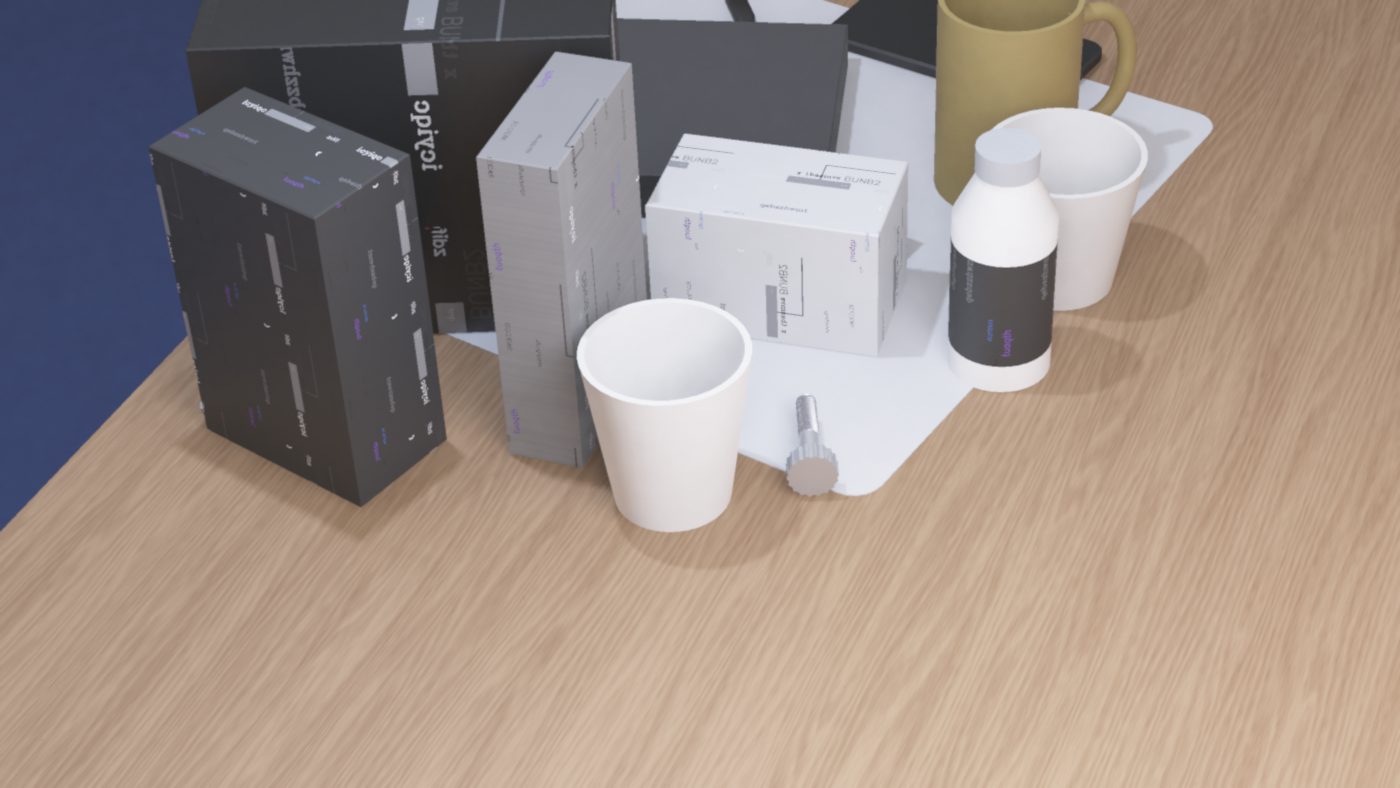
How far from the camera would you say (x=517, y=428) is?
117.4 centimetres

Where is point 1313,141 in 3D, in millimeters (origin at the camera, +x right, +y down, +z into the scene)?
(334, -138, 1370)

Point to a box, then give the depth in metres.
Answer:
(303, 292), 1.094 metres

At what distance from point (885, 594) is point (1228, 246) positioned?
318mm

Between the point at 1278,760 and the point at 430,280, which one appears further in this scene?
the point at 430,280

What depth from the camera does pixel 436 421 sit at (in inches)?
46.62

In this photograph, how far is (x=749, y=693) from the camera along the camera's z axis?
1.058 meters

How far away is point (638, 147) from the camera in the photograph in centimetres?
133.7

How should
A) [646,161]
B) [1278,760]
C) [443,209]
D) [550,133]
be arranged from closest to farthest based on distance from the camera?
[1278,760] → [550,133] → [443,209] → [646,161]

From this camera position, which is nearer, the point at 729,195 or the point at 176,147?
the point at 176,147

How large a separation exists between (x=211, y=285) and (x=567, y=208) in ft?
0.567

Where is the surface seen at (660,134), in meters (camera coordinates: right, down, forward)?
(-0.021, -0.139, 1.347)

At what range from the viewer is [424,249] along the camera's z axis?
1230mm

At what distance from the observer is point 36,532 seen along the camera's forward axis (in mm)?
1156

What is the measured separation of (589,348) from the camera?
1120 mm

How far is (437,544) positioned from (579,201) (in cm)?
17.0

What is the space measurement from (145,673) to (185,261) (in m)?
0.190

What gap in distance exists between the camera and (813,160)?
4.069 ft
